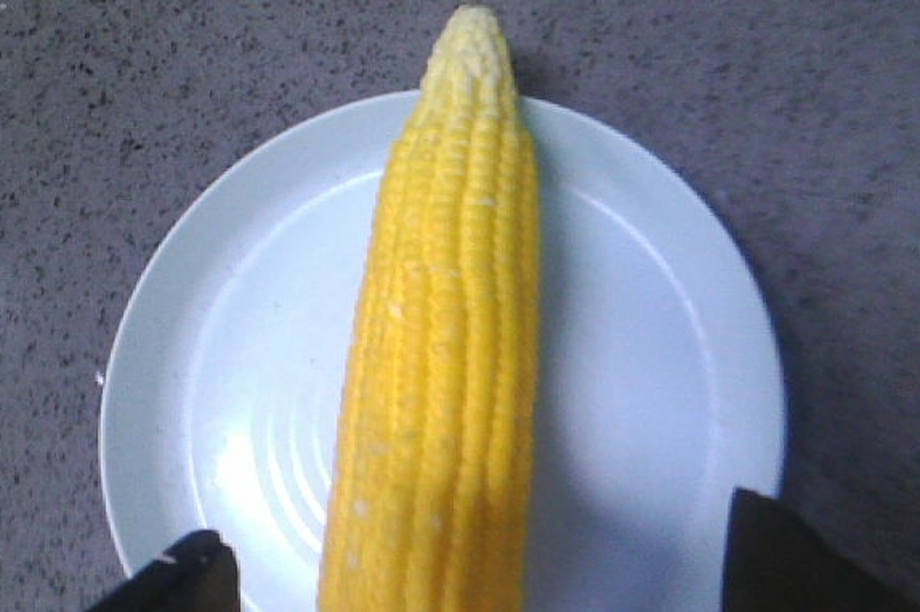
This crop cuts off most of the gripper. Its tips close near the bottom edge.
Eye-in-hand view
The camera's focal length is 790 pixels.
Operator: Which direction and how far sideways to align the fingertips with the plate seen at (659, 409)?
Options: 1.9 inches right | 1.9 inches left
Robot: 1.9 inches right
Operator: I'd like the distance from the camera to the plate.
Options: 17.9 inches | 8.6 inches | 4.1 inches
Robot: 8.6 inches
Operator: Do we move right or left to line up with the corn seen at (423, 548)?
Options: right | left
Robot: left
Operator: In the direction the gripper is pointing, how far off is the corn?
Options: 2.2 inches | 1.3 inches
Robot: 2.2 inches
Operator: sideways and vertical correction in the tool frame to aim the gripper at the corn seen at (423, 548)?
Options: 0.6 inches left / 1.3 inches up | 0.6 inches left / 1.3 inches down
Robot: 0.6 inches left / 1.3 inches down
